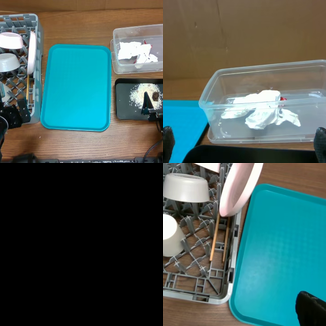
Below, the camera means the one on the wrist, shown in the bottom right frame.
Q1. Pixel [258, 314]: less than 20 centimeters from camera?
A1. No

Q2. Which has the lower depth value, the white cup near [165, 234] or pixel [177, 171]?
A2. white cup near [165, 234]

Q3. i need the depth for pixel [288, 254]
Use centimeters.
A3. 43.3

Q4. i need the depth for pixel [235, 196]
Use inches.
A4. 13.9

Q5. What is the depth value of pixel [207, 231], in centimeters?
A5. 40.2

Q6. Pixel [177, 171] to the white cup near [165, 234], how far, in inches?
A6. 10.7

